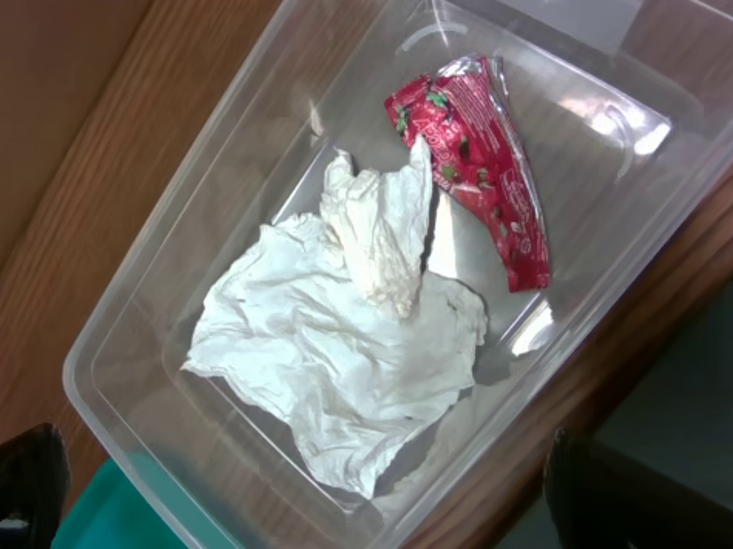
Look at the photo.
how far ahead along the gripper direction is the red wrapper @ 448,108
Answer in cm. Number only.
22.7
In the picture from the camera on the wrist, what's the up/down difference between the red wrapper @ 448,108 and the gripper's direction line, in cm?
up 3.6
Give me the side offset to the red wrapper @ 448,108, measured from the fingertips. Answer in cm.
right 8.0
